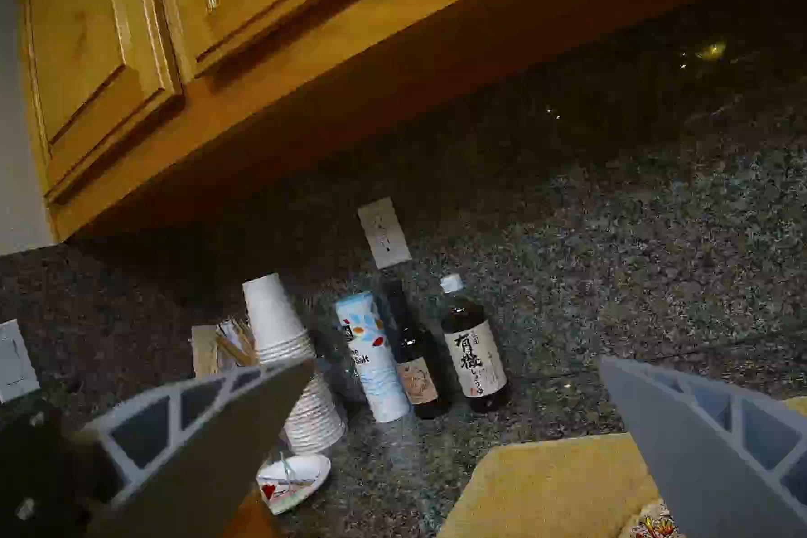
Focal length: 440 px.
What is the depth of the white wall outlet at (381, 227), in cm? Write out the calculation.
Real size: about 11.1 cm
Endpoints: (372, 202), (394, 264)
Apparent size = sqrt((394 - 372)^2 + (264 - 202)^2) = 66 px
Distance from the camera = focal length * real size / apparent size = 440 * 11.1 / 66 = 74.0 cm
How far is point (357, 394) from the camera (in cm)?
81.8
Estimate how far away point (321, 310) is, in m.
0.813
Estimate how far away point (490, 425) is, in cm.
59.0
